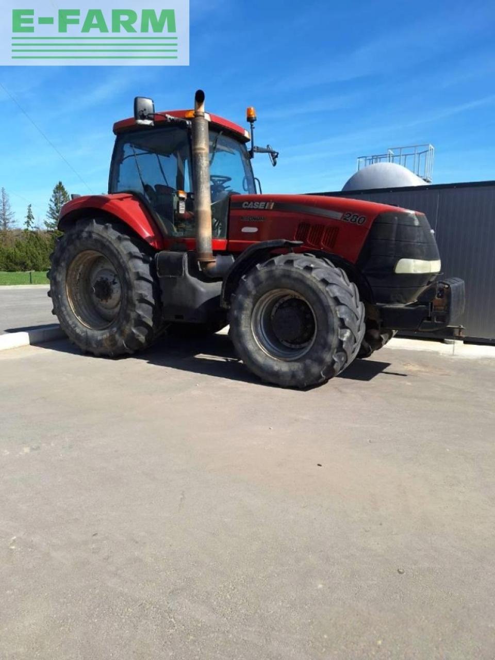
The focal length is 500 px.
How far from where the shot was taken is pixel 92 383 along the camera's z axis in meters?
5.10

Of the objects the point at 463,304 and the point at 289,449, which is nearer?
the point at 289,449

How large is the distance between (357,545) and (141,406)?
2.49 meters

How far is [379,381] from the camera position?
546 cm

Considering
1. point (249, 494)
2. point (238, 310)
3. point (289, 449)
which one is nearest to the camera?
point (249, 494)

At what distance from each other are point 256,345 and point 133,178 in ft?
9.17

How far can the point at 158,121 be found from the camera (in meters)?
5.80

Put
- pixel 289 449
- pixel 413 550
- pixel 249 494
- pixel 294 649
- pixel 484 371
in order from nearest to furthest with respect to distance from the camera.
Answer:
pixel 294 649, pixel 413 550, pixel 249 494, pixel 289 449, pixel 484 371

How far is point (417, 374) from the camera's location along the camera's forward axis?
233 inches

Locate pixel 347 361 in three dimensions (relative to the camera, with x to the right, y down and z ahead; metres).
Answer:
(0.96, 0.31, 4.85)

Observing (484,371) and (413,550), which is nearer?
(413,550)

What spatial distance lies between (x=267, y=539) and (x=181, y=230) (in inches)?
165

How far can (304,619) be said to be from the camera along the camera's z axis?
191 centimetres

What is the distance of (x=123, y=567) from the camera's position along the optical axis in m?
2.19

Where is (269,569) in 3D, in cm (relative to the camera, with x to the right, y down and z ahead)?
(10, 104, 219)

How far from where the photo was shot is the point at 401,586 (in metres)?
2.10

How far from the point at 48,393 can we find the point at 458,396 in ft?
13.1

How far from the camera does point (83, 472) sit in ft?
10.1

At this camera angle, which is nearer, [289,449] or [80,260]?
[289,449]

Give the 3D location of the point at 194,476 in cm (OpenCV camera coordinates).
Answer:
(-32, 89, 304)

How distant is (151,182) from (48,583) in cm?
499

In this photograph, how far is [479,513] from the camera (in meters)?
2.68

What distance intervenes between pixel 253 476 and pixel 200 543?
75cm
